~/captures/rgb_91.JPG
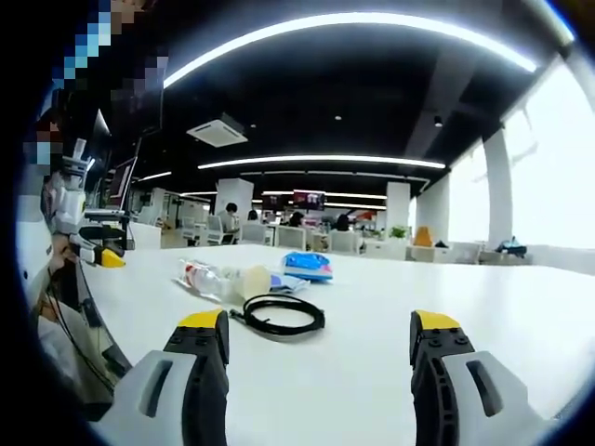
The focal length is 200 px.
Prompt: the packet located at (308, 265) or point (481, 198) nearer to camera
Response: The packet located at (308, 265).

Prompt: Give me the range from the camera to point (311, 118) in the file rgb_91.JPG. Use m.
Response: Around 2.97 meters.

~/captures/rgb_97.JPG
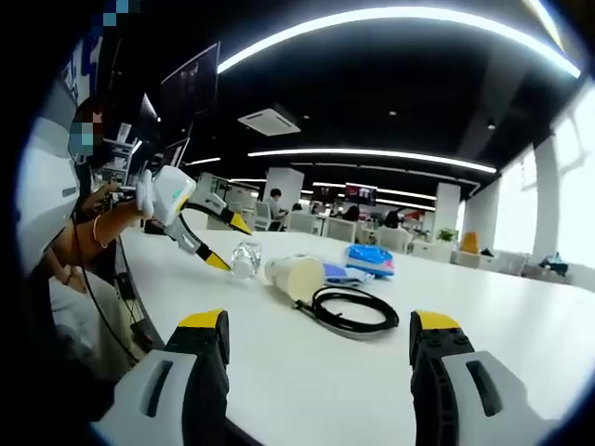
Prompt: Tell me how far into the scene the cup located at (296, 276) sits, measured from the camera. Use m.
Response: Around 0.28 meters.

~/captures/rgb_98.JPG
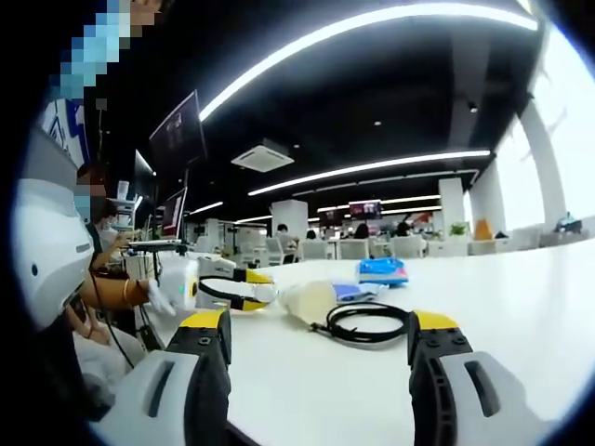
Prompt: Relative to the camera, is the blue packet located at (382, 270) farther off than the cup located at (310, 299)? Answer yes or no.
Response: Yes.

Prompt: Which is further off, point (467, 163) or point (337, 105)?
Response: Point (467, 163).

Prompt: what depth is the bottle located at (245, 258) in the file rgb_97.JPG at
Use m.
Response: Around 0.32 meters.

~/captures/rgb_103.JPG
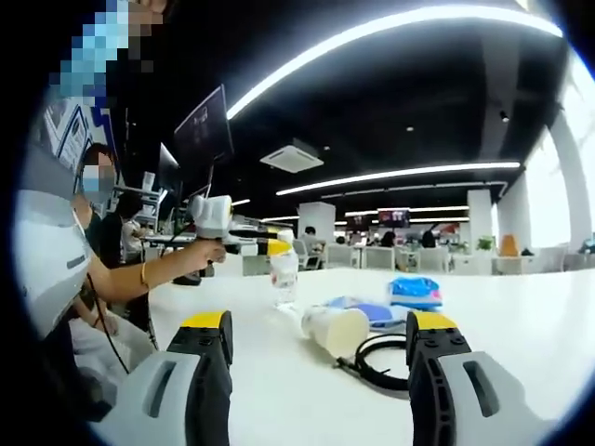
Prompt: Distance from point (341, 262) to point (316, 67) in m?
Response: Around 2.80 meters.

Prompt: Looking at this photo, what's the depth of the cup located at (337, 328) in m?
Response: Around 0.22 meters.

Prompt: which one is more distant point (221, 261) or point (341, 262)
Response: Point (341, 262).

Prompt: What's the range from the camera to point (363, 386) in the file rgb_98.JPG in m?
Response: Around 0.13 meters.

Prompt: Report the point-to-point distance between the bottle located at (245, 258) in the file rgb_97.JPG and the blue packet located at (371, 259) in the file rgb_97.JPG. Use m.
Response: Around 0.32 meters.

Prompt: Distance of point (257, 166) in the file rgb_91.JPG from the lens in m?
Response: Around 4.60 meters.

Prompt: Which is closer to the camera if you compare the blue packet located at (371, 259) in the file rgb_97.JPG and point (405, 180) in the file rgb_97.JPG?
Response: The blue packet located at (371, 259) in the file rgb_97.JPG.

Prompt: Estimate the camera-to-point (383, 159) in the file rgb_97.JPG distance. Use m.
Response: Around 4.30 meters.

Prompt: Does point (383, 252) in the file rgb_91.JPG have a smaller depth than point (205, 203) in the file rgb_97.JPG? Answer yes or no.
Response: No.

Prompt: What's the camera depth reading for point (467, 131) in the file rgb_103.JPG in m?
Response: Around 2.26 meters.

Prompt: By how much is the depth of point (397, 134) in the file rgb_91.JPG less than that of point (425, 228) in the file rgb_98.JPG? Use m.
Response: 1.48 meters.

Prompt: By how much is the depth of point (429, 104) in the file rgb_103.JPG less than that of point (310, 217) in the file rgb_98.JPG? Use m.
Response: 3.15 meters.

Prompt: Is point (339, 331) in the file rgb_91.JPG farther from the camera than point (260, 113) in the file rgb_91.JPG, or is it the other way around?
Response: Point (260, 113) in the file rgb_91.JPG.

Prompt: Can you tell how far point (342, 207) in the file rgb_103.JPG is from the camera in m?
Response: Around 5.29 meters.

